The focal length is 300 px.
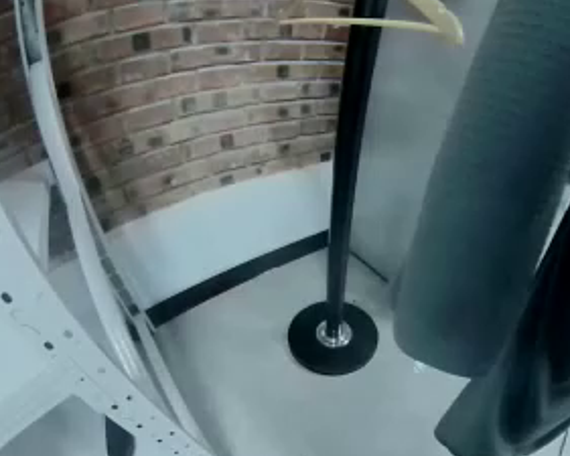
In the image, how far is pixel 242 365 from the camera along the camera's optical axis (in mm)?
713

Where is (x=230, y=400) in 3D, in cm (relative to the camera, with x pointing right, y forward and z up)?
(-14.7, 64.8, -36.8)

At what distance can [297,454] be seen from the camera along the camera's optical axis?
52.0 centimetres

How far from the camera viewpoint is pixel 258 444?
554 millimetres

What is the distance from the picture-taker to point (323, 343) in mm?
707

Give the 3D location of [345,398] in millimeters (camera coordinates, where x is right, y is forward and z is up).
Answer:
(112, 592, -363)

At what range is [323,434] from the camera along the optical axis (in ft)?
1.77

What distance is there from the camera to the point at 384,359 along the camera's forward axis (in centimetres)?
64.6

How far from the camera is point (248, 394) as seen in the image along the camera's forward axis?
65.1 centimetres

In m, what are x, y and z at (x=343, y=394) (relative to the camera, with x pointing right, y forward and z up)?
(0.109, 0.601, -0.358)

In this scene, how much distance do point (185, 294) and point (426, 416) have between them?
706mm

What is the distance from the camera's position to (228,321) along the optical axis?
2.710 feet

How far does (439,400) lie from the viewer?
533mm
